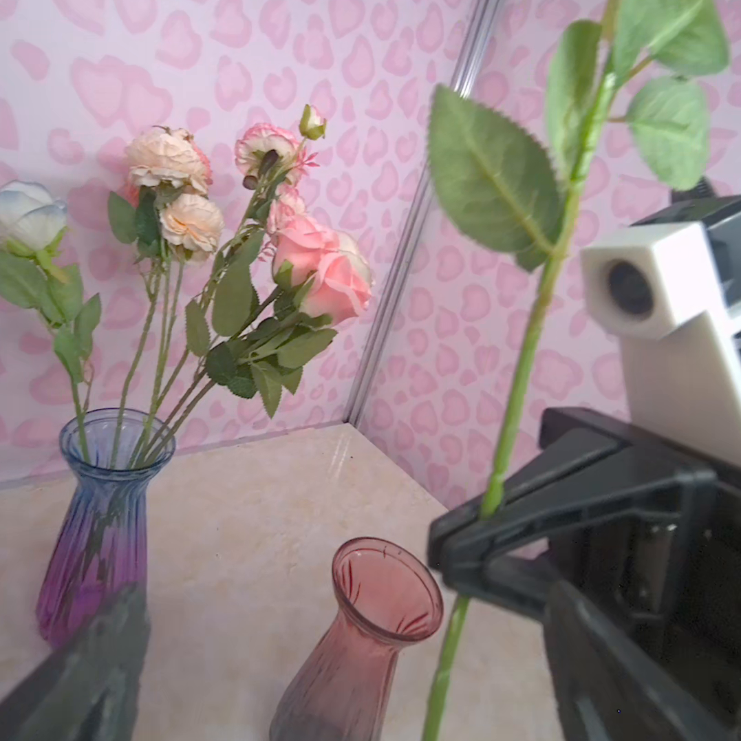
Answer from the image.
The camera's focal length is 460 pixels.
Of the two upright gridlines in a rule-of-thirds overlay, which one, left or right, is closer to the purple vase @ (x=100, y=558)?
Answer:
Left.
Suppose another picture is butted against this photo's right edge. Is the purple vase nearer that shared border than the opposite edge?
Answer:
No.
